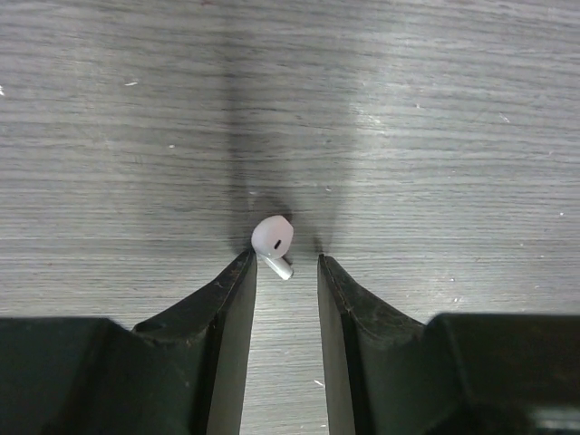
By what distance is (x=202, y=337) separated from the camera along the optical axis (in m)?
0.062

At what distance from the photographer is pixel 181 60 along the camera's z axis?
0.340 ft

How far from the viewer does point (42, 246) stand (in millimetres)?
133

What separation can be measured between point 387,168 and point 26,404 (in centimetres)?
12.5

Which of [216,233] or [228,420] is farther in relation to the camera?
[216,233]

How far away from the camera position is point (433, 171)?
5.44 inches

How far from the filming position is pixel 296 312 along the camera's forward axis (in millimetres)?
174

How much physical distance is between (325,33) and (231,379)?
10.0cm

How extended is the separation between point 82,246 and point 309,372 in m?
0.140

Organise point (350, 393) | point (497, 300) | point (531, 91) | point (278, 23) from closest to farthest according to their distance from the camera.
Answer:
point (350, 393), point (278, 23), point (531, 91), point (497, 300)

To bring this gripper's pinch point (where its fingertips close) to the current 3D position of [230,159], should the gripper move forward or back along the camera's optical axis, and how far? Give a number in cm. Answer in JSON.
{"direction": "back", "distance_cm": 2.6}

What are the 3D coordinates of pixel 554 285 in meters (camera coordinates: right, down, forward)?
(0.144, 0.037, 0.192)

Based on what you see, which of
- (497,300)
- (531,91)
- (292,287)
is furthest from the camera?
(497,300)

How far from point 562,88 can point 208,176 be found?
0.130m

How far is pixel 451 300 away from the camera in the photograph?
0.186 meters

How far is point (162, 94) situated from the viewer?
108 millimetres

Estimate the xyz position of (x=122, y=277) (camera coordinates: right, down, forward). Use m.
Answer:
(-0.070, 0.025, 0.147)

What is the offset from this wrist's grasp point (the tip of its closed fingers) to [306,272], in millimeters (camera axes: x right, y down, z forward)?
(10, 7, 10)

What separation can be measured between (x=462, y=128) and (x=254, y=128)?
0.076 m

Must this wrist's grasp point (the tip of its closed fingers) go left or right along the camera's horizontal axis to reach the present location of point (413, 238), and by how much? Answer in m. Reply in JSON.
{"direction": "right", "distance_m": 0.057}

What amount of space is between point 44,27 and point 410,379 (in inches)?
4.70

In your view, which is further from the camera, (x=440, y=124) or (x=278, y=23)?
(x=440, y=124)

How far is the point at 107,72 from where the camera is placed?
0.102 metres

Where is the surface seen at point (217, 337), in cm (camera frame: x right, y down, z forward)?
(-1.5, 2.4, 7.2)

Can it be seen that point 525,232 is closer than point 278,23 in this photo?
No

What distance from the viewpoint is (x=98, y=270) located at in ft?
0.470

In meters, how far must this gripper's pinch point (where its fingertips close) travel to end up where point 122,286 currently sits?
0.070
